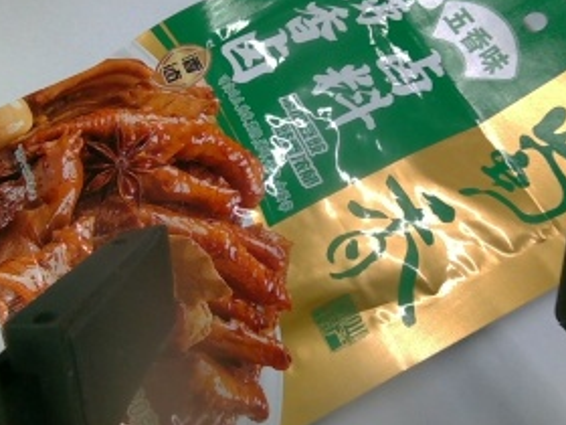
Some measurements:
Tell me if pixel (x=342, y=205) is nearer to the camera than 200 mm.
yep
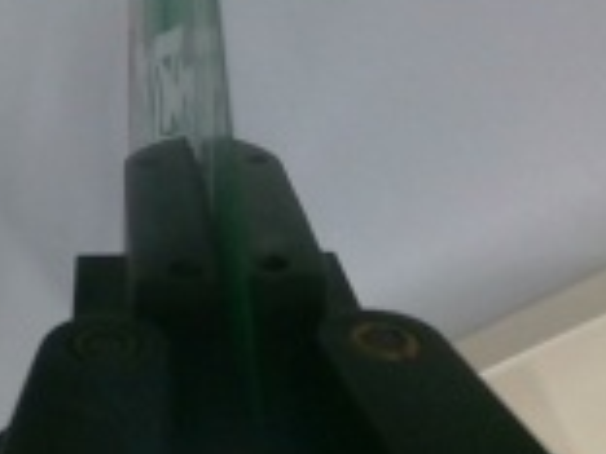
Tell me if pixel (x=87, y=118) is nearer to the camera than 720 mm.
yep
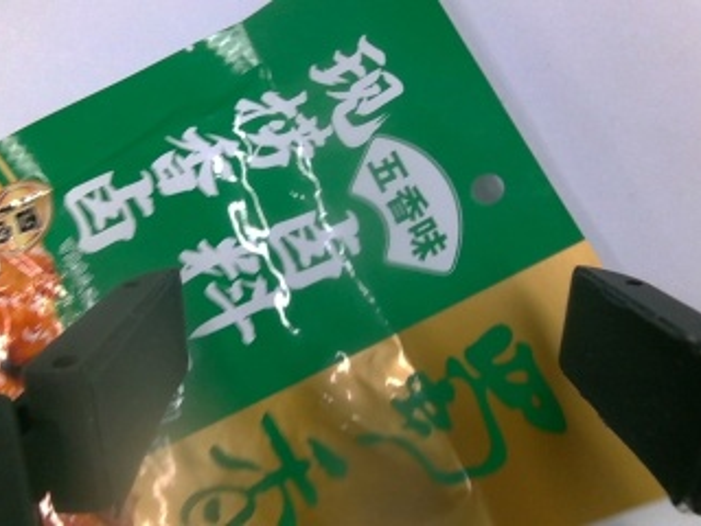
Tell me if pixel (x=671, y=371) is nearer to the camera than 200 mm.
yep
